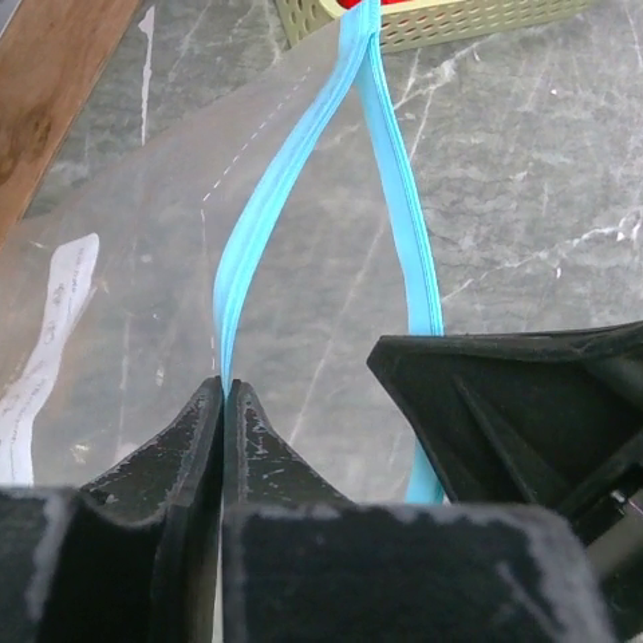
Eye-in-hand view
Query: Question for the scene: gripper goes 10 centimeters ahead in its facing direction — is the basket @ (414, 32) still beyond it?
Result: Yes.
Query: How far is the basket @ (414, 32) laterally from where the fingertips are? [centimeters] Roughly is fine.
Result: right by 12
